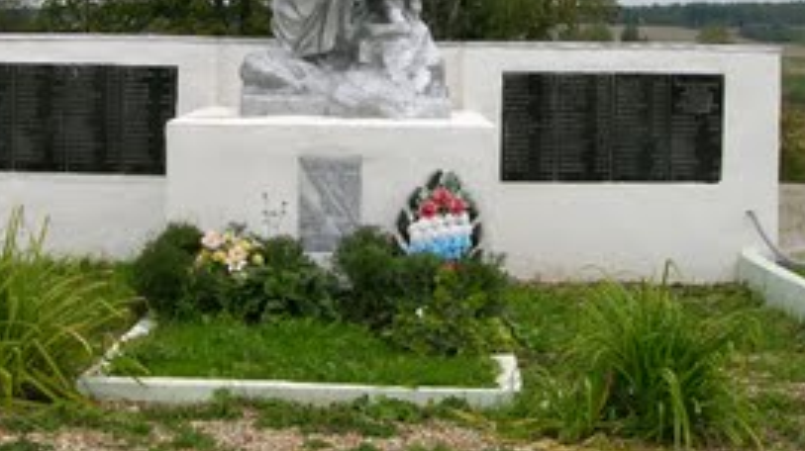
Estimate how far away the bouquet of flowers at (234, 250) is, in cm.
825.8
